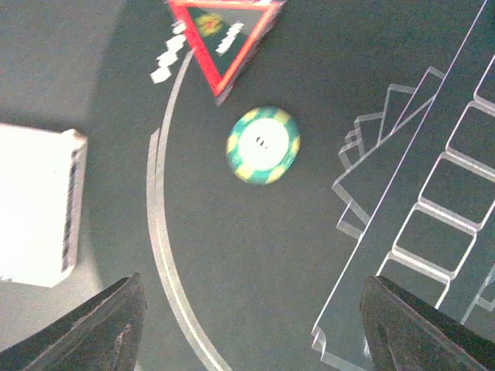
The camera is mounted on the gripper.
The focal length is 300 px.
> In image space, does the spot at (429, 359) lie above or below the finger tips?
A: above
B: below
B: below
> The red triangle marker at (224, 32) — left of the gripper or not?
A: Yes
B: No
A: Yes
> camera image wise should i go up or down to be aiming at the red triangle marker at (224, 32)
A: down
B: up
B: up
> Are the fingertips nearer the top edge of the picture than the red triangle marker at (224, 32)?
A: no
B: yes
A: no
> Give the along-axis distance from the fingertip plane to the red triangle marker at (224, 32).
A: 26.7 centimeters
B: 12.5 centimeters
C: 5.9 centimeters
B: 12.5 centimeters
